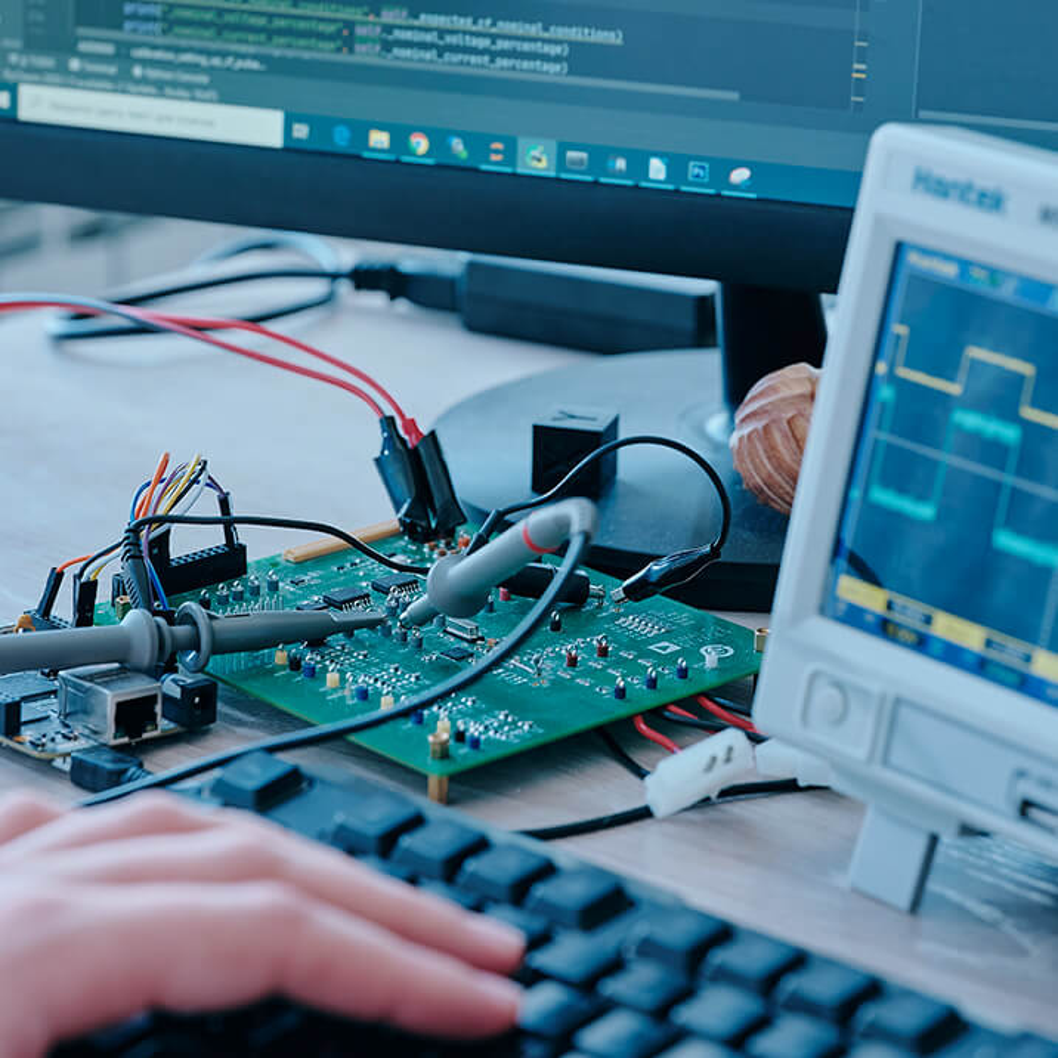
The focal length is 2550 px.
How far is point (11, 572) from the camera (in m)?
0.73
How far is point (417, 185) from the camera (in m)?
0.75
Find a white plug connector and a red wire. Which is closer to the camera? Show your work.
White plug connector: at (699, 772), depth: about 60.1 cm
Red wire: at (311, 352), depth: about 76.8 cm
Comparison: 60.1 < 76.8
Closer: white plug connector
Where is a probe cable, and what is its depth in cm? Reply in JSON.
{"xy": [370, 717], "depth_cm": 60.5}
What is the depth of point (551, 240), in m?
0.74
